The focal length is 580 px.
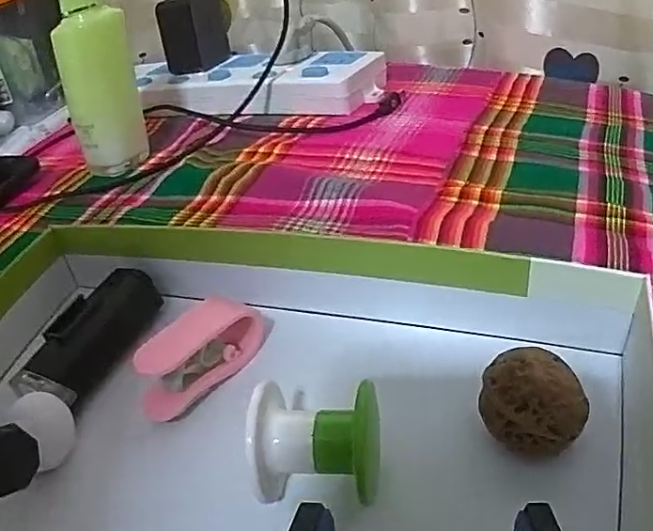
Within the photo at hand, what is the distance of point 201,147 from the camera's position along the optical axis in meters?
0.371

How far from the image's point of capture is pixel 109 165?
366 mm

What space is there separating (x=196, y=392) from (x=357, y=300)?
0.210 feet

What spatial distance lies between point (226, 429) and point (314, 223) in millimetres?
119

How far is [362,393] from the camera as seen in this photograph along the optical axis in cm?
14.1

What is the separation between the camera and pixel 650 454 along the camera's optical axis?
4.54 inches

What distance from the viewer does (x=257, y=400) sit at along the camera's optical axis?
14.4cm

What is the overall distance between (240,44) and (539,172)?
0.392 meters

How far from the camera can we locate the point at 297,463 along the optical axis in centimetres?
14.0

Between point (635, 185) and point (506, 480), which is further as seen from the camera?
point (635, 185)

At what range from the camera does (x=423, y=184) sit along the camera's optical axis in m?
0.292

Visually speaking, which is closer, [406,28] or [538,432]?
[538,432]

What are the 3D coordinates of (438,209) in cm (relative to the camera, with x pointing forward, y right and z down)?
(26.7, 5.1, -2.7)

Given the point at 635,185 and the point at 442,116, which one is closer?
the point at 635,185

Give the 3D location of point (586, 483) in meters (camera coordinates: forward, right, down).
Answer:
(0.140, 0.072, 0.059)

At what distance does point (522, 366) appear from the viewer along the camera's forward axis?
145mm

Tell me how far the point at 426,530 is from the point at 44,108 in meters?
0.589
